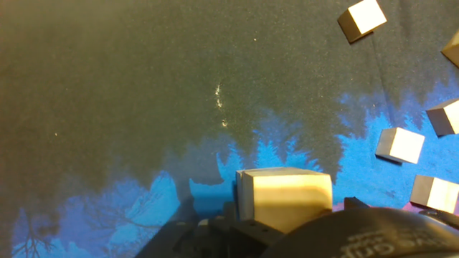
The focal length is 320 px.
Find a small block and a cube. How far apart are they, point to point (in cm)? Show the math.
Small block: pixel (443, 113), depth ≈ 33.5 cm
Cube: pixel (400, 143), depth ≈ 32.5 cm
Offset in the image plane ≈ 5.9 cm
Depth offset = 33.5 - 32.5 = 1.0 cm
Distance = √(offset in the image plane² + depth offset²) = √(5.9² + 1.0²) = 6.0 cm
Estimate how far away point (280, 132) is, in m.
0.346
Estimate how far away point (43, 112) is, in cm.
32.8
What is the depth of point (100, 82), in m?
0.334
